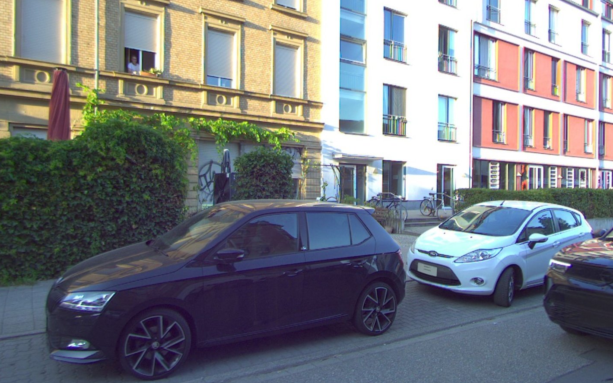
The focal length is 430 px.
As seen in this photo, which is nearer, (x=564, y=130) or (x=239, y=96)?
(x=239, y=96)

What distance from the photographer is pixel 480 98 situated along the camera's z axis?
2469 cm

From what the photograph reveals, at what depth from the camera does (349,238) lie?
4.82 metres

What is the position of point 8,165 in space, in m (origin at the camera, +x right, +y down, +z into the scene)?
(-4.71, -0.40, 6.60)

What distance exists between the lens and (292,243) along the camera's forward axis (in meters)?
4.44

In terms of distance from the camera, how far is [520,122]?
1141 inches

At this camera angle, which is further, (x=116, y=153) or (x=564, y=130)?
(x=564, y=130)

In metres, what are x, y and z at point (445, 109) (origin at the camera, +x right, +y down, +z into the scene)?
(7.44, -4.28, 23.03)

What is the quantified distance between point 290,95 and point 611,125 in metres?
29.7

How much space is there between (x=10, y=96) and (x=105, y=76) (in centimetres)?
274

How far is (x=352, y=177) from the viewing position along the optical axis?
64.2ft

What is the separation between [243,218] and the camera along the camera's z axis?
421cm

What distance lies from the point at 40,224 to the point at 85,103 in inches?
284

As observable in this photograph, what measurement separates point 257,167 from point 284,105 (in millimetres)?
8992

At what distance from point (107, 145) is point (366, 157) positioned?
1413 centimetres

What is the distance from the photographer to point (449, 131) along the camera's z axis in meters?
23.2

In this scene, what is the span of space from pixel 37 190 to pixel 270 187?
4.27m

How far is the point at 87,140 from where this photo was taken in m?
7.12

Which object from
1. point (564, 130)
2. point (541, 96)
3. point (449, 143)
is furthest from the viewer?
point (564, 130)

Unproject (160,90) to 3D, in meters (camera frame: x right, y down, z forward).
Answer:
(-5.10, -3.40, 14.66)

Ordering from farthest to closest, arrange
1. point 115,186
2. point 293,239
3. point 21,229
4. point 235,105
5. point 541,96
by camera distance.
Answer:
point 541,96, point 235,105, point 115,186, point 21,229, point 293,239

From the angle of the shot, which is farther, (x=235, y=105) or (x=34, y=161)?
(x=235, y=105)

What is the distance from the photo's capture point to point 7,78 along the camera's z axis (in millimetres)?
12257
